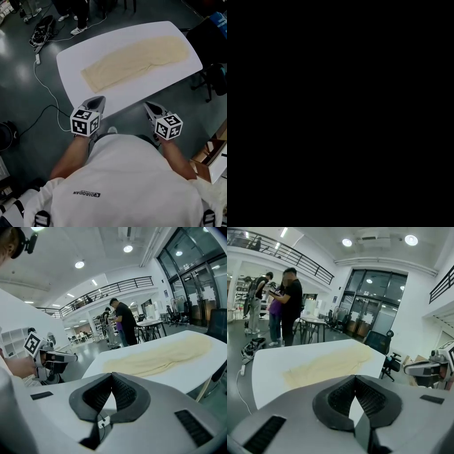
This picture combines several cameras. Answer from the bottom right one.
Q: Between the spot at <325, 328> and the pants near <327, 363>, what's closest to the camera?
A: the pants near <327, 363>
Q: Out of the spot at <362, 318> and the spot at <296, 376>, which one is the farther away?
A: the spot at <362, 318>
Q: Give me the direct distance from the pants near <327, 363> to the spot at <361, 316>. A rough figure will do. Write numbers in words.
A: four hundred three centimetres
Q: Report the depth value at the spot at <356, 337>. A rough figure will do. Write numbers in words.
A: four hundred twenty-nine centimetres
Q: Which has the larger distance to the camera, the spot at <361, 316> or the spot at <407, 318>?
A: the spot at <361, 316>
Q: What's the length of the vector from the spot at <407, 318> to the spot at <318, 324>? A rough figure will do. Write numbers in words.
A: three hundred sixty-one centimetres
